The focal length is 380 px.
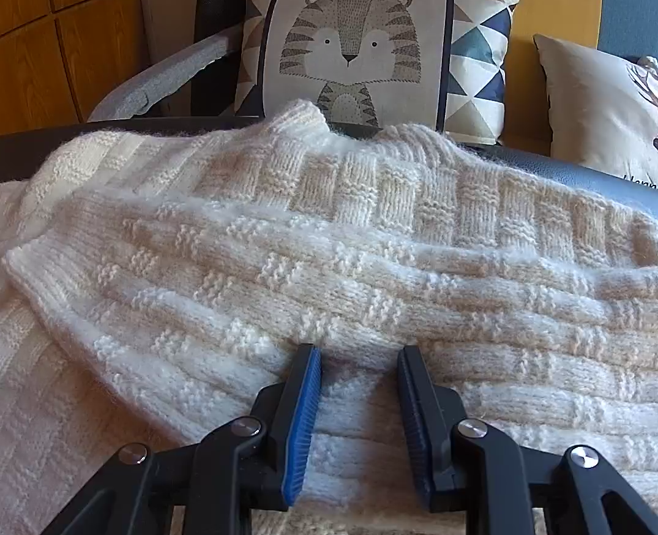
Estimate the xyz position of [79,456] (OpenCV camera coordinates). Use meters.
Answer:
(-0.091, 0.068, 0.099)

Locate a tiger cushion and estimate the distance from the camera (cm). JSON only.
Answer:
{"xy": [355, 56], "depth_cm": 55.8}

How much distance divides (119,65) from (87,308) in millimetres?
1181

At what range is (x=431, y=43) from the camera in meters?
0.520

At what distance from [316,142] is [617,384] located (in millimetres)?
185

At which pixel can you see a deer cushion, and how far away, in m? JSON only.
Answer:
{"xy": [643, 117], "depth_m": 0.431}

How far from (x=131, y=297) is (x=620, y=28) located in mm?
891

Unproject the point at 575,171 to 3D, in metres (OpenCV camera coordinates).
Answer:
(0.185, -0.071, 0.231)

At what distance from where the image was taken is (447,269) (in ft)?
0.441

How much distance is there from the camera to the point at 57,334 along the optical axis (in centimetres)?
12.5

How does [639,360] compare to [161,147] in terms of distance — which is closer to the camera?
[639,360]

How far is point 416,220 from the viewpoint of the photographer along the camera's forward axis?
0.542ft

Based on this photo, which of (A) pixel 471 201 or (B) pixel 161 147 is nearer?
(A) pixel 471 201

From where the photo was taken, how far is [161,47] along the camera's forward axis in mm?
1027

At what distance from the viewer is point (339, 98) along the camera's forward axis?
1.941 feet

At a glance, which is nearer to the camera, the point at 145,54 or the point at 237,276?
the point at 237,276

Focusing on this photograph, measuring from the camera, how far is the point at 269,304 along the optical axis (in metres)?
0.127

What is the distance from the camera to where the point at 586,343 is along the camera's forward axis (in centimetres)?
10.8

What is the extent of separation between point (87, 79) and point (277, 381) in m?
1.152
